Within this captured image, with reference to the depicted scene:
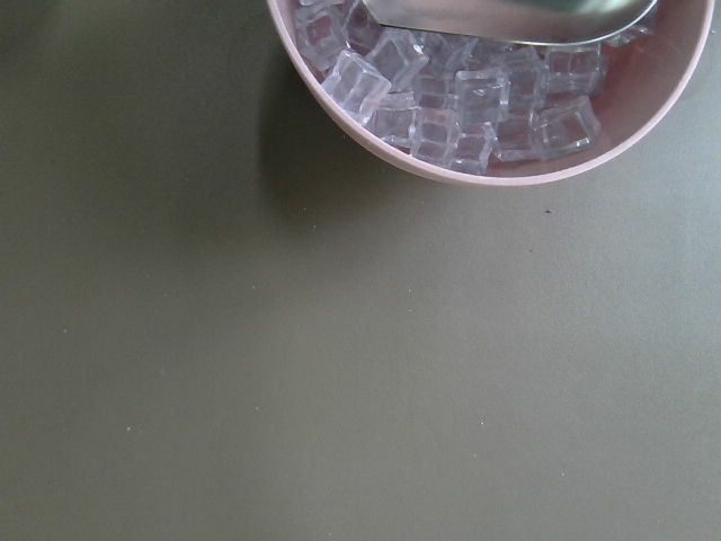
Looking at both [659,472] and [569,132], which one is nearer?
[569,132]

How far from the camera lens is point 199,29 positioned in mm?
298

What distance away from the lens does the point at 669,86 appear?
230 mm

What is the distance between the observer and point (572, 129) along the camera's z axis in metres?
0.247

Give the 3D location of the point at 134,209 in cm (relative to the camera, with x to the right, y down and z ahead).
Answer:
(-12.7, -3.3, 29.1)

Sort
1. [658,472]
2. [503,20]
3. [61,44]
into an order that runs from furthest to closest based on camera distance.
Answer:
[658,472], [61,44], [503,20]

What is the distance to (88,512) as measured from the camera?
0.284 metres

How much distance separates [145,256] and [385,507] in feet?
0.652

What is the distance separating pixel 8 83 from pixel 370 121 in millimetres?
203

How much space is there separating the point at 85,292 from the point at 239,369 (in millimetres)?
94

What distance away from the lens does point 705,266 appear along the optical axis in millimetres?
330

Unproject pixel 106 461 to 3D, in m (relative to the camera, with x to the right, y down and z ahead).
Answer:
(-0.140, 0.106, 0.285)

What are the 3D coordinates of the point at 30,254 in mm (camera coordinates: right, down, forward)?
(-181, -8, 284)

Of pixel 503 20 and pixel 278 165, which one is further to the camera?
pixel 278 165

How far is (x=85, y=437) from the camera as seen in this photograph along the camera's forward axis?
28.4cm

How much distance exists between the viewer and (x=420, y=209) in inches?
12.21

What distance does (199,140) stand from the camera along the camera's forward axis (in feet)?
0.971

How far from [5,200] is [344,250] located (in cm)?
18.7

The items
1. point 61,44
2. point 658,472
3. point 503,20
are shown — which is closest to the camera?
point 503,20

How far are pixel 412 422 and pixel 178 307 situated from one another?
5.90 inches

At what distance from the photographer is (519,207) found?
1.041 ft

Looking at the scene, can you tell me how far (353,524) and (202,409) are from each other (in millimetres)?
109
